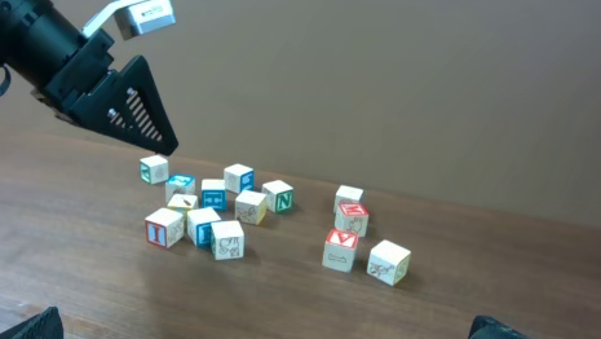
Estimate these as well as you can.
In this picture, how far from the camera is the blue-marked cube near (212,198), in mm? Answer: Around 531 millimeters.
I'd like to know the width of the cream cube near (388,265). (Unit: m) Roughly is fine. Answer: Somewhere near 0.04 meters.
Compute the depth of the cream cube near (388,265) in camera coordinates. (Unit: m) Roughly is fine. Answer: It's 0.42 meters away.
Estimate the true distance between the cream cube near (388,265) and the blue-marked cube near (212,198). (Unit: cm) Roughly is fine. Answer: I get 23 centimeters.
